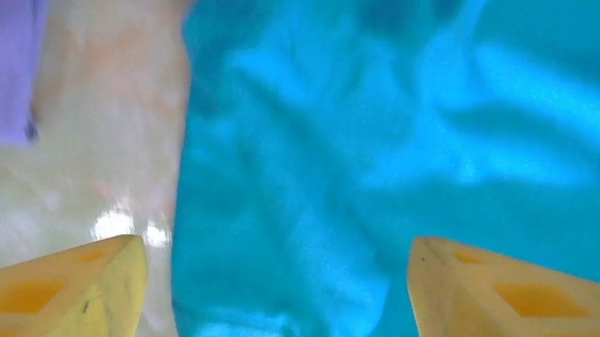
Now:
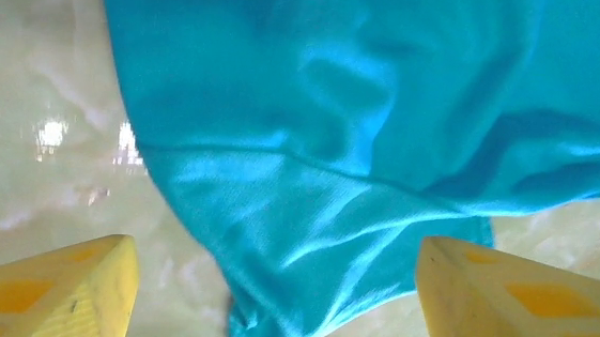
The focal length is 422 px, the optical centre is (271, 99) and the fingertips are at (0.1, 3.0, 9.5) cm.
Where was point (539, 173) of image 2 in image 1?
out of view
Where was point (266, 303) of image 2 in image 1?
out of view
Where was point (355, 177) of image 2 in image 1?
out of view
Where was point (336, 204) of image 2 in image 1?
out of view
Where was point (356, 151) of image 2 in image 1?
out of view
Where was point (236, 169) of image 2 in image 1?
out of view
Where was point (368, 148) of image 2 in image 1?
out of view
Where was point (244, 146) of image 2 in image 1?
[253, 321]
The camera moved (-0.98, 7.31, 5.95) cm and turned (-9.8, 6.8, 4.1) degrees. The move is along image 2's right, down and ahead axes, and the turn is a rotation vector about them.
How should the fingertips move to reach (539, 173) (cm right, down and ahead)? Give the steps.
In image 1: out of view, so can't triangulate
Depth ~ 19.7 cm
Right of the camera ~ 12.7 cm
Down from the camera ~ 3.5 cm
From the fingertips = (right, down, depth) - fingertips = (12.7, 3.5, 19.7) - (0.1, 3.0, 9.5) = (12.6, 0.5, 10.2) cm
Between the fingers? no
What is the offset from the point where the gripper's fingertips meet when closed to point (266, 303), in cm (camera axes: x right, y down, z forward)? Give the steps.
In image 1: out of view, so can't triangulate
Depth ~ 18.7 cm
Right of the camera = (x - centre x) * depth / focal length = (266 - 271) * 18.7 / 422 = -0.2 cm
Down from the camera = (y - centre y) * depth / focal length = (303 - 99) * 18.7 / 422 = 9.0 cm
From the fingertips = (right, down, depth) - fingertips = (-0.2, 9.0, 18.7) - (0.1, 3.0, 9.5) = (-0.3, 6.0, 9.2) cm
Between the fingers? no
